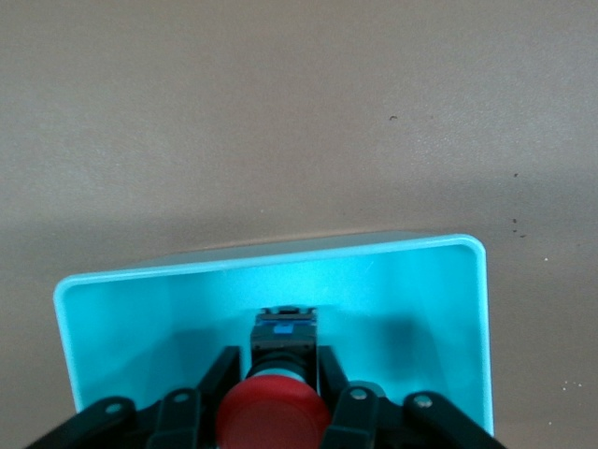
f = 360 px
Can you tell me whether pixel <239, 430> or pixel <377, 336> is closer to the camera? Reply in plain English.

Looking at pixel <239, 430> and pixel <377, 336>, what sits nearer the lens is pixel <239, 430>.

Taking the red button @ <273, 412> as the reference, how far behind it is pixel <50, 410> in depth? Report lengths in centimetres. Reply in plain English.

Taking the red button @ <273, 412> as the reference, pixel <50, 410> is farther away by 8.7 cm.

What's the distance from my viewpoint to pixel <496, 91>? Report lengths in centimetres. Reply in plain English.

The camera is separated from pixel <496, 91> by 17.7 cm.

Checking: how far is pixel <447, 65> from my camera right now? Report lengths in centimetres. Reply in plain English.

The camera is separated from pixel <447, 65> by 17.6 cm.

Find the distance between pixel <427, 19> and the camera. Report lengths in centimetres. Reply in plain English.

The camera is separated from pixel <427, 19> by 17.4 cm.

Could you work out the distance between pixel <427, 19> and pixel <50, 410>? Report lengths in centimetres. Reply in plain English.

Taking depth into account, pixel <427, 19> and pixel <50, 410> are 28.6 cm apart.

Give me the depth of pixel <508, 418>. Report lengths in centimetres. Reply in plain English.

Pixel <508, 418> lies at roughly 19.8 cm from the camera.

